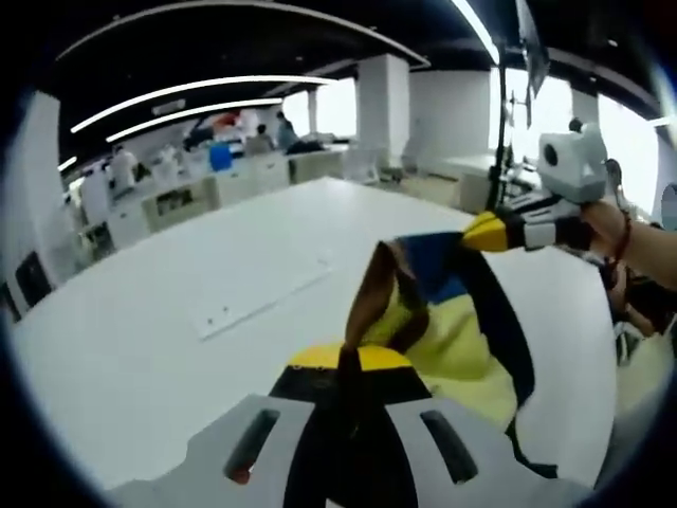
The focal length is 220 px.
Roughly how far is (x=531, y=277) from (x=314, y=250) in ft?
1.515

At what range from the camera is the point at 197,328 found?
26.6 centimetres

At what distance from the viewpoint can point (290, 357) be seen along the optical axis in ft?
0.789

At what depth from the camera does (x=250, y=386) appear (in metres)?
0.200

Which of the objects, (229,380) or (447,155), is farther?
(447,155)

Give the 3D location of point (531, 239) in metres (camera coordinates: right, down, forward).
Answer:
(0.166, -0.008, 0.152)

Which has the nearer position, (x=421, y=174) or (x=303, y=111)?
(x=421, y=174)

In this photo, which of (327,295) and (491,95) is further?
(491,95)

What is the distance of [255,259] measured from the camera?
0.431 m

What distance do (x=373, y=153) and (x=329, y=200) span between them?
1.993 meters

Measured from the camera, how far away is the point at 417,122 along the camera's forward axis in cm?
409.0

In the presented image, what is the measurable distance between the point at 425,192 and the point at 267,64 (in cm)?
414.0

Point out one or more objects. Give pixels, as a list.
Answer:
- white counter (160,328)
- garment (455,328)

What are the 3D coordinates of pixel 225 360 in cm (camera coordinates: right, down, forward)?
(-15.2, 14.0, 22.8)

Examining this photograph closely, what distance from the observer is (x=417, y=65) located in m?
3.398

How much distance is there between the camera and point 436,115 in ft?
12.358

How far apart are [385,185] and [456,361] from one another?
3.566 meters

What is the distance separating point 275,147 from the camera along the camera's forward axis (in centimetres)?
415.3
